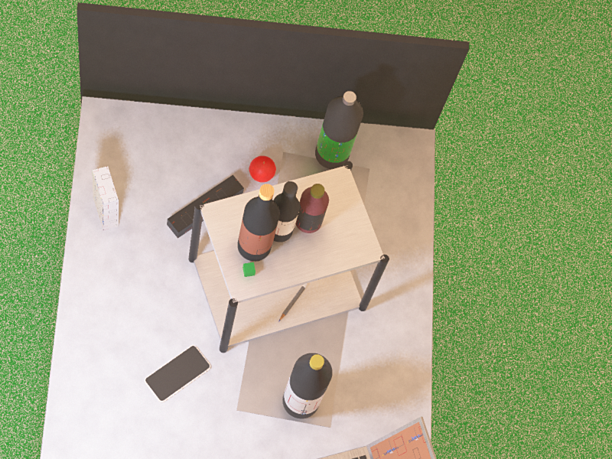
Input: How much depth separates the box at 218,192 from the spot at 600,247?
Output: about 0.98 m
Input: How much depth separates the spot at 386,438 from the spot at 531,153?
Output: about 1.30 m
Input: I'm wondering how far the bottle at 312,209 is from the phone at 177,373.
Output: about 0.57 m
